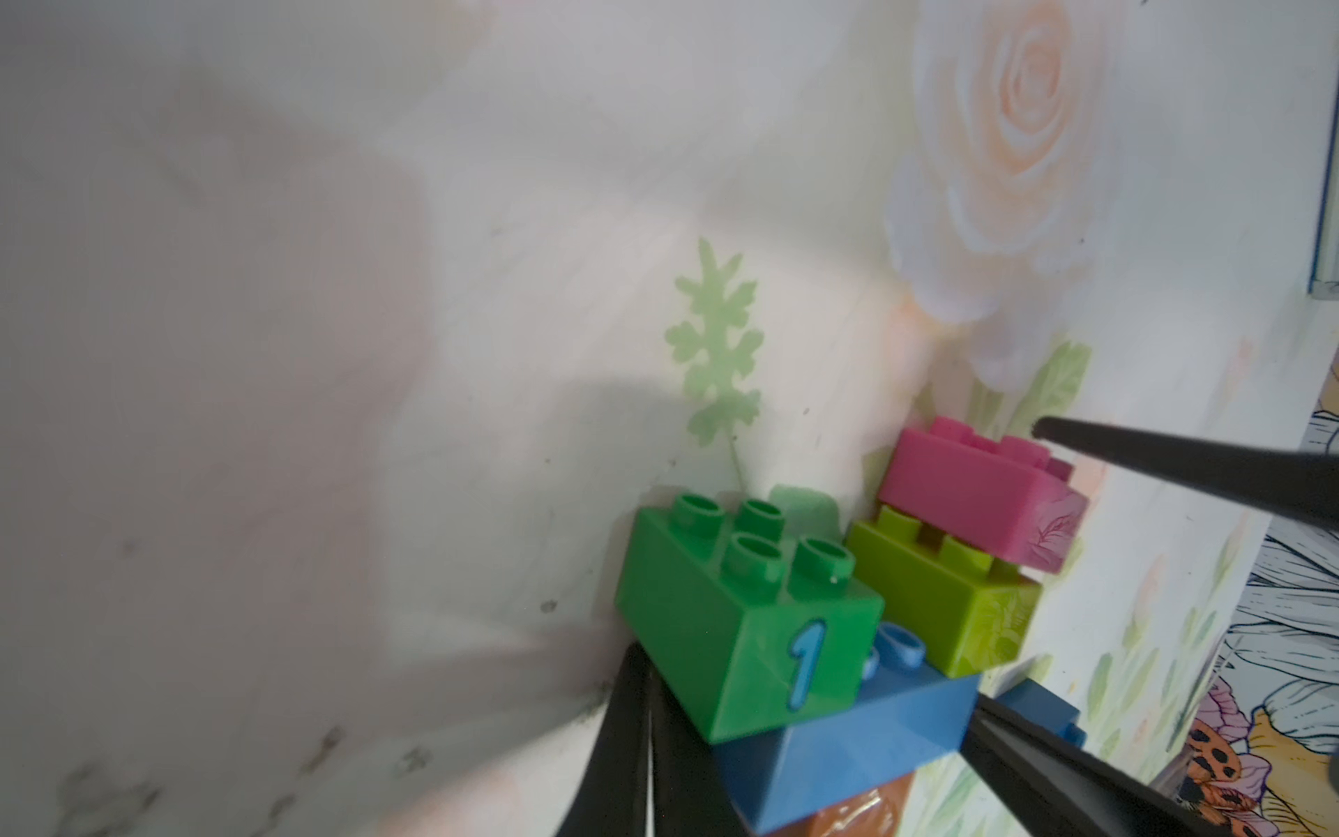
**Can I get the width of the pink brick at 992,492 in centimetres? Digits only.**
2.6

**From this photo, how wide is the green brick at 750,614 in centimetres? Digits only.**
3.7

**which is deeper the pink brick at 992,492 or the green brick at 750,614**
pink brick

